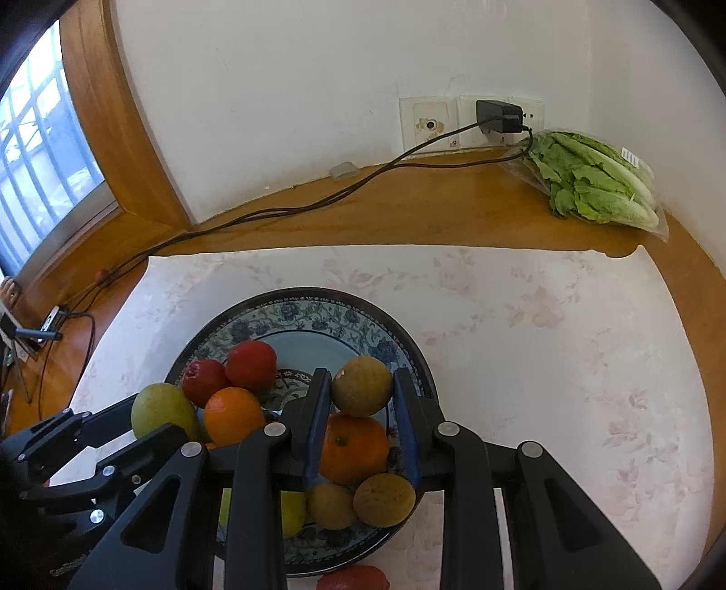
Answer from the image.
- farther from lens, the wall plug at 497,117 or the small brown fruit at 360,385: The wall plug
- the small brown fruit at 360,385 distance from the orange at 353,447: 0.03 m
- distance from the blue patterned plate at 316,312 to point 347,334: 0.03 m
